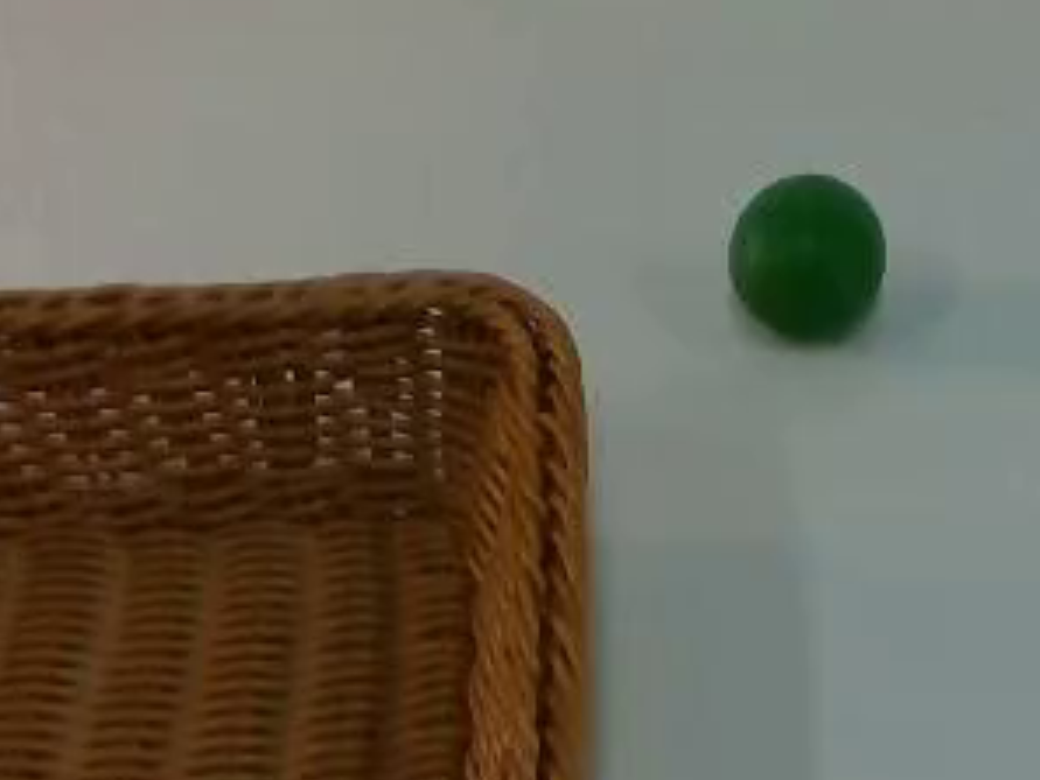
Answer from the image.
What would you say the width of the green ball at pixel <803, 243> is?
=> Best guess: 4.2 cm.
